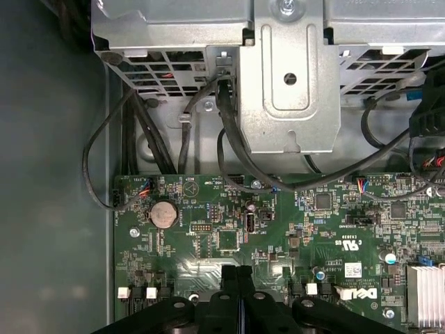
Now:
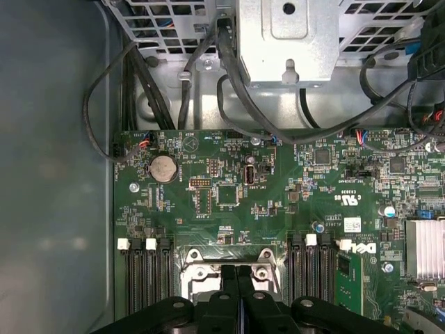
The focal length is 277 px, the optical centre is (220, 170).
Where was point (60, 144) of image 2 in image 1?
[60, 208]
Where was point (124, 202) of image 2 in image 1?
[124, 246]
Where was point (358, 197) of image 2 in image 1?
[359, 242]
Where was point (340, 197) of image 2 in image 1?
[341, 242]
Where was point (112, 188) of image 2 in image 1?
[113, 232]
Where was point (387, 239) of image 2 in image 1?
[388, 284]
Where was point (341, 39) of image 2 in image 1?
[342, 86]
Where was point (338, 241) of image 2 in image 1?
[338, 290]
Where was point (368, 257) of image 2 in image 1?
[369, 302]
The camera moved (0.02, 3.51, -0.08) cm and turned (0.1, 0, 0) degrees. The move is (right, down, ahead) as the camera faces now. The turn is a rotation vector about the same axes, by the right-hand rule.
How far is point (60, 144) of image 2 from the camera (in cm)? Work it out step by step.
Same point in image 1: (60, 208)
Lens distortion: small
Without the rotation = (60, 208) rotated by (-0.1, 0, 0) degrees = (60, 208)
Parallax in y = 208 - 144 = 64 px
Pixels from centre = 208 - 170 = 38 px
Depth = (focal length * move down - pixels from centre * move ahead) / parallax = (277 * 3.51 - 38 * (-0.08)) / 64 = (972.27 - (-3.04)) / 64 = 975.31 / 64 = 15.2 cm
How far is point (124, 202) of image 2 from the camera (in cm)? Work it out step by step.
Same point in image 1: (124, 246)
Lens distortion: small
Without the rotation = (124, 246) rotated by (-0.1, 0, 0) degrees = (124, 247)
Parallax in y = 247 - 202 = 45 px
Pixels from centre = 247 - 170 = 77 px
Depth = (focal length * move down - pixels from centre * move ahead) / parallax = (277 * 3.51 - 77 * (-0.08)) / 45 = (972.27 - (-6.16)) / 45 = 978.43 / 45 = 21.7 cm
